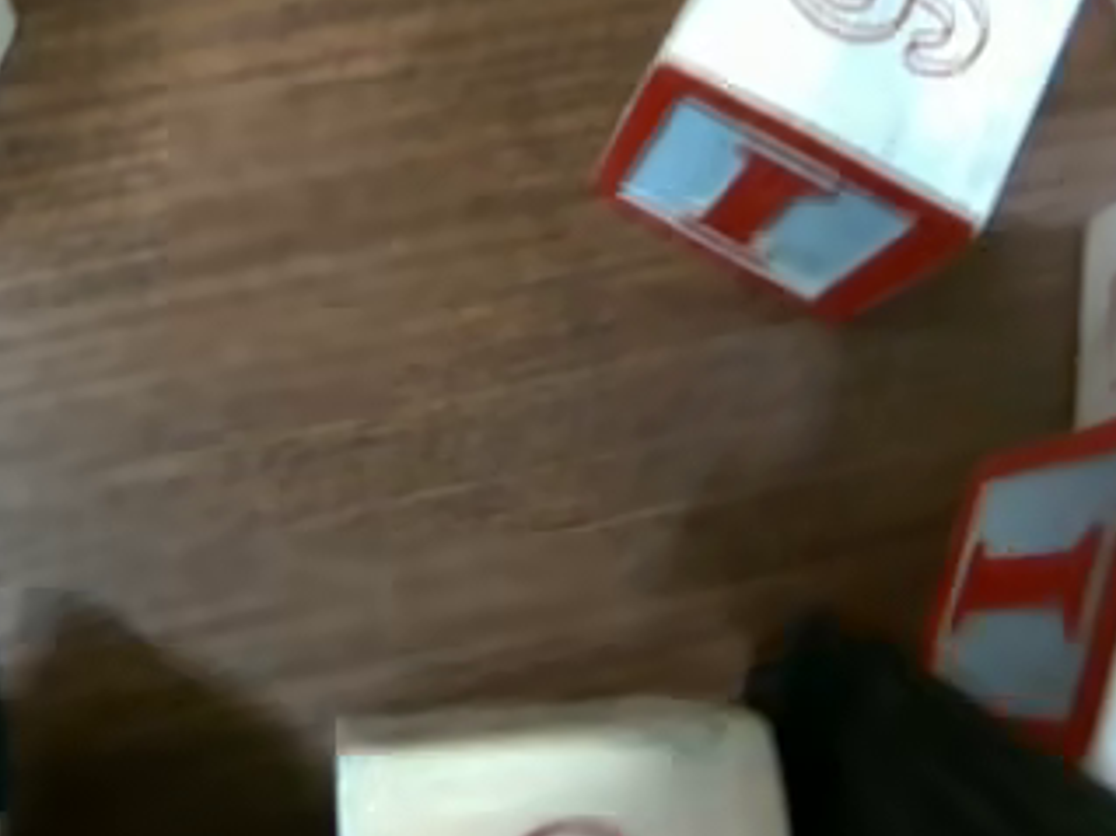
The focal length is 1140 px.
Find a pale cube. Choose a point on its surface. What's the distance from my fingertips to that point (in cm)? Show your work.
Where the fingertips would meet: at (380, 669), depth ≈ 9.5 cm
Pale cube: at (564, 809), depth ≈ 7.6 cm
Forward = object depth - fingertip depth = 7.6 - 9.5 = -1.9 cm
Right of the fingertips ≈ 1.2 cm
Down from the fingertips ≈ 0.3 cm
Straight-line distance = sqrt(forward^2 + right^2 + down^2) = sqrt((-1.9)^2 + 1.2^2 + 0.3^2) = 2.3 cm
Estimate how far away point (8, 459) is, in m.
0.111
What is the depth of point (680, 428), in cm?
11.4
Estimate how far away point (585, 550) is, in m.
0.110
